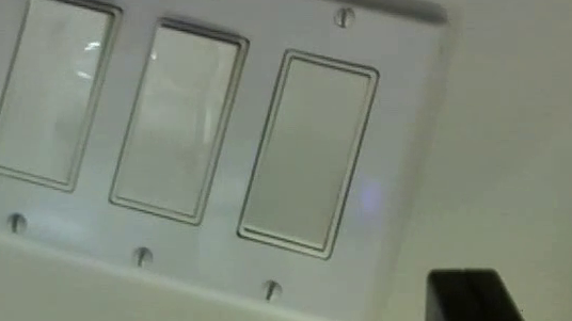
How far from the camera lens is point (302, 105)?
27.9 centimetres

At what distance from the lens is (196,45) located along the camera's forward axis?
0.284 m

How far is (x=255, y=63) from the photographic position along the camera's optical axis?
0.282m

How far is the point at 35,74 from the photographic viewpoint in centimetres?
28.8

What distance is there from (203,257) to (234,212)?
1.9 centimetres

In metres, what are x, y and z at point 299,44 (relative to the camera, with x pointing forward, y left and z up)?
(0.282, -0.005, 0.041)

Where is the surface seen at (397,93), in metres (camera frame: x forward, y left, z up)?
(0.277, -0.039, 0.023)

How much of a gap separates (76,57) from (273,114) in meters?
0.074

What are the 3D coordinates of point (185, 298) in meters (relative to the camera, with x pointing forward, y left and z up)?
(0.280, 0.036, -0.050)

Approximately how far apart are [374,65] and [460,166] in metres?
0.047

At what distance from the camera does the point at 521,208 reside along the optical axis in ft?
0.900

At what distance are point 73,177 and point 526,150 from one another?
6.35 inches

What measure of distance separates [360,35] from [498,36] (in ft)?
0.160

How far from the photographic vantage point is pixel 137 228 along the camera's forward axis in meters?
0.279

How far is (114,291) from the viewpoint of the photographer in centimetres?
28.2

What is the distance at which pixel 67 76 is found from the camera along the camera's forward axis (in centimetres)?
28.7

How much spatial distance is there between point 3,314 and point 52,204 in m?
0.044

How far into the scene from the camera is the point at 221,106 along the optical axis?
0.924ft
